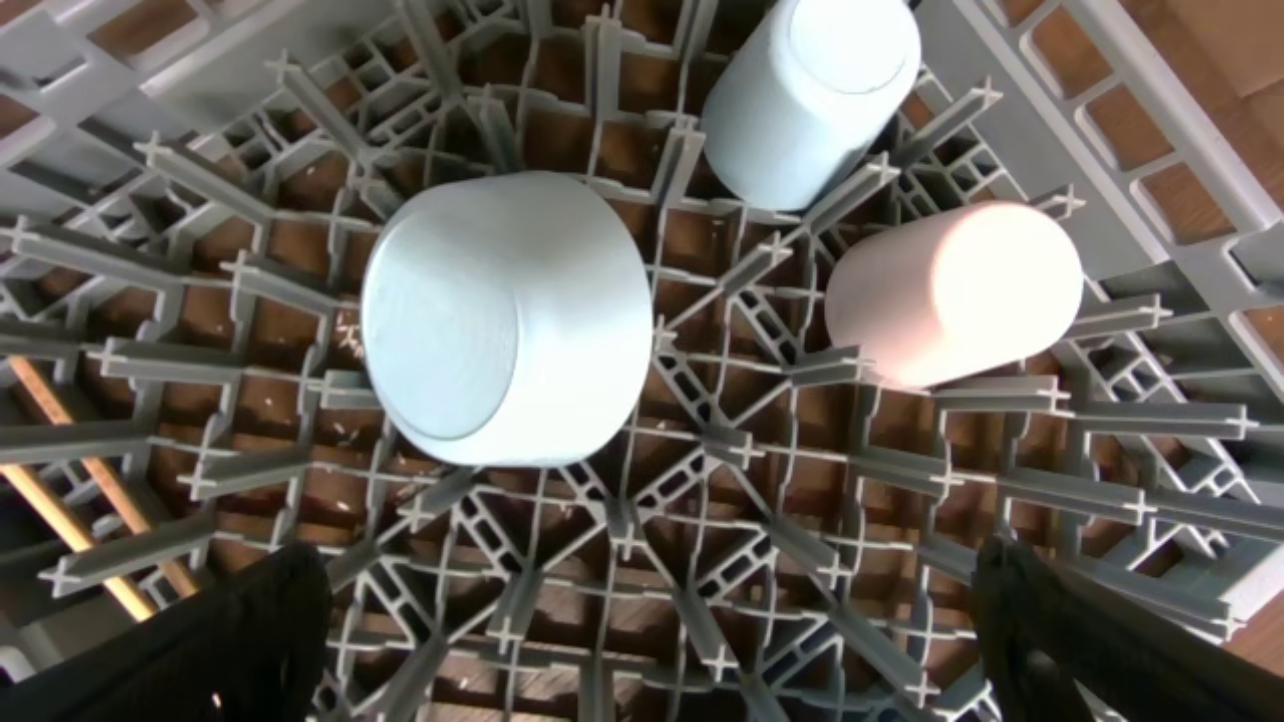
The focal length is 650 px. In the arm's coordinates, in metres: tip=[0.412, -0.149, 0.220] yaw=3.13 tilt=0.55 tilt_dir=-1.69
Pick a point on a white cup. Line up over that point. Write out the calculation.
White cup: at (506, 293)
Spot straight below the gripper: (609, 484)
Error right in the picture ≈ -0.035 m
Error up in the picture ≈ 0.068 m
Picture right, in the arm's axes = (cos(yaw), sin(yaw)) = (cos(3.13), sin(3.13)) = (-1.000, 0.012)
Picture up, in the arm's axes = (-sin(yaw), cos(yaw)) = (-0.012, -1.000)
Move = error right × picture right + error up × picture up = -0.035 × (-1.000, 0.012) + 0.068 × (-0.012, -1.000) = (0.034, -0.068) m
Goal = tip + move = (0.412, -0.149) + (0.034, -0.068) = (0.446, -0.217) m
Distance to move = √(0.034² + (-0.068)²) = 0.076 m
Lined up before the move (within 0.02 m)? 0.076 ≥ 0.02, so no
